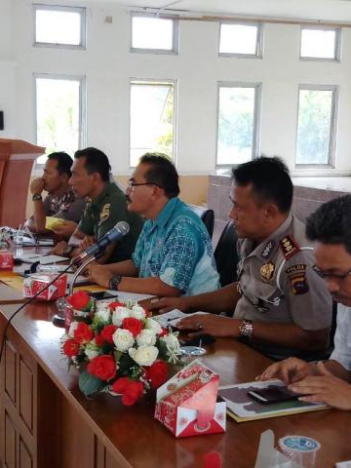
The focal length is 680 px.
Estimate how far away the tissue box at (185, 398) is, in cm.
140.5
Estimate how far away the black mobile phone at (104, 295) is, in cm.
250.3
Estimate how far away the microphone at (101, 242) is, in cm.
222.3
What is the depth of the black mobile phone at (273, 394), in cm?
157.6
